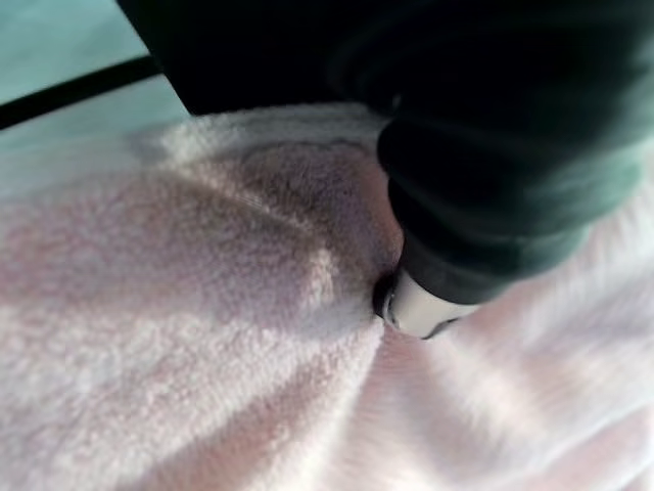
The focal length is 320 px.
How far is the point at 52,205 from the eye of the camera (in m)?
0.11

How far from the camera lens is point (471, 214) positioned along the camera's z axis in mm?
70

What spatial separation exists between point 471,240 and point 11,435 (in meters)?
0.16

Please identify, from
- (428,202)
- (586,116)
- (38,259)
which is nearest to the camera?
(586,116)

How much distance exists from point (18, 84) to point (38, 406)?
0.12 meters

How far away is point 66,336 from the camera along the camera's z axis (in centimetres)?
11.0

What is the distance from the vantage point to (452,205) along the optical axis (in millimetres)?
71

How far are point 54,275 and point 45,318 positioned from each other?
0.01 metres

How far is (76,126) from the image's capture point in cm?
12.9

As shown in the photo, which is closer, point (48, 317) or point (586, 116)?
point (586, 116)

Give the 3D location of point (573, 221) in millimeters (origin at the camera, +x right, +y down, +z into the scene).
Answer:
(52, -10, 69)

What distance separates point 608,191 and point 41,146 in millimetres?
160

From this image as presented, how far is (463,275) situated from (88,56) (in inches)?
6.51

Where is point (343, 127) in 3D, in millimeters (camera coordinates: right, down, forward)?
(3, -45, 104)

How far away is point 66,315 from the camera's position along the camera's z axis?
11.0 cm

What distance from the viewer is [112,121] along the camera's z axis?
132mm

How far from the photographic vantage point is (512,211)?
65 mm

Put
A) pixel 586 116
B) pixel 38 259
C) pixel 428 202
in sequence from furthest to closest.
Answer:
pixel 38 259 → pixel 428 202 → pixel 586 116

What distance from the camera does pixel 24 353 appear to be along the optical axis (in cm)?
10.5

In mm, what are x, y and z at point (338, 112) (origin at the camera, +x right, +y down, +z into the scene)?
(1, -50, 103)

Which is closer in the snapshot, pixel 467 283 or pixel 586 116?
pixel 586 116

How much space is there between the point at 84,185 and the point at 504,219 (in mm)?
130

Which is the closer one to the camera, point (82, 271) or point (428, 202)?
point (428, 202)
